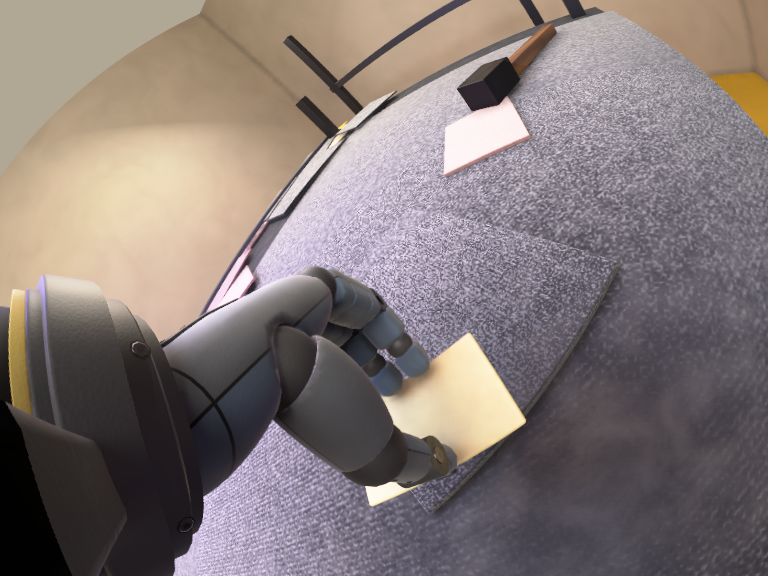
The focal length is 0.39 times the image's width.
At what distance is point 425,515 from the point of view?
7.26 inches

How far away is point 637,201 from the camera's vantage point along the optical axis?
0.671ft

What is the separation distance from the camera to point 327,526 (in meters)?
0.23

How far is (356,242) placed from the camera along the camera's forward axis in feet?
1.72

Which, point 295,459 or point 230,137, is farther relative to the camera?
point 230,137

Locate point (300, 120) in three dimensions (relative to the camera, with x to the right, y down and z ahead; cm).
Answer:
(-76.3, -153.1, 240.8)

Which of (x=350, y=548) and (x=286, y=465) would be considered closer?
(x=350, y=548)

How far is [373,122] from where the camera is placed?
1.10 m

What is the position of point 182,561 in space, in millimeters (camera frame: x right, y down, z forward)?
(-382, 518, 310)

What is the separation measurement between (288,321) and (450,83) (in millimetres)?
1003

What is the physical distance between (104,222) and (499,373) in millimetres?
2218

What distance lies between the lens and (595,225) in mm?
228

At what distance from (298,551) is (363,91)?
2679mm

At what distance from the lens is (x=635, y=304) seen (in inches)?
6.68

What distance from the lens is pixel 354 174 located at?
2.600ft

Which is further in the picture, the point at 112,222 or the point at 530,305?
the point at 112,222

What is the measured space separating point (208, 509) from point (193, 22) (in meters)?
3.33

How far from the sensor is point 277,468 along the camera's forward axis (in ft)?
1.04

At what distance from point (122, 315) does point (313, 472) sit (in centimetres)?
31.1

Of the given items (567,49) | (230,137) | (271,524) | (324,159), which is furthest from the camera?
(230,137)

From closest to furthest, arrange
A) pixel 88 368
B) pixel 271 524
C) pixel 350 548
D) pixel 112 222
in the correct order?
pixel 88 368, pixel 350 548, pixel 271 524, pixel 112 222

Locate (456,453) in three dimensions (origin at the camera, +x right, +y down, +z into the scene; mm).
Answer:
(33, 75, 120)

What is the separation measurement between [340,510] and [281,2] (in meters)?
2.82
